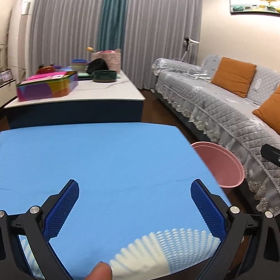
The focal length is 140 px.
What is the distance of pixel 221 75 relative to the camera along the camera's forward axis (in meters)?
1.255

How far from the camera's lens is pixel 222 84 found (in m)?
1.243

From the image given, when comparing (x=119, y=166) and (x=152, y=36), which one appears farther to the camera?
(x=152, y=36)

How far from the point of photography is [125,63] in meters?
2.012

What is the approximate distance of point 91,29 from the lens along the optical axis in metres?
1.542

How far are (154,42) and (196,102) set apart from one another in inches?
62.78

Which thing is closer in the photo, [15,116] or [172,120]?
[15,116]

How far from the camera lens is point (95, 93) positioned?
1.678ft

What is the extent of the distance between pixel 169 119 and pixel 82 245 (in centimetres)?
132.7

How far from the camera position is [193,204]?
266mm

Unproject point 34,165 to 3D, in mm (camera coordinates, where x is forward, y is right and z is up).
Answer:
(290, -278, -67)

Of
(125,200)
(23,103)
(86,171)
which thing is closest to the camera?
(125,200)

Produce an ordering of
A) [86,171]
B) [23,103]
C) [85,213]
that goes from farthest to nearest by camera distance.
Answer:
[23,103], [86,171], [85,213]

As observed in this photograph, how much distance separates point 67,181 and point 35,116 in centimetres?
33.1

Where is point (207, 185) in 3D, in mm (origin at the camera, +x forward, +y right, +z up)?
(314, 171, -113)

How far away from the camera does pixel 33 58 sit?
148.6 centimetres

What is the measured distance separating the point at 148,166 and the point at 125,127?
194 mm

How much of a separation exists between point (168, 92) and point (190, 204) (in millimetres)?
1365

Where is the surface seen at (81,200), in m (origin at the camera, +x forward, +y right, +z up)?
(0.245, -0.117, -0.122)

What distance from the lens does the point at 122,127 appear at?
0.498 meters

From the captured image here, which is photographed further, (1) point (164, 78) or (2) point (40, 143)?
(1) point (164, 78)

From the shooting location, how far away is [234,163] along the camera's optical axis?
48.0 centimetres

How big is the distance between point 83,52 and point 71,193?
7.536 ft
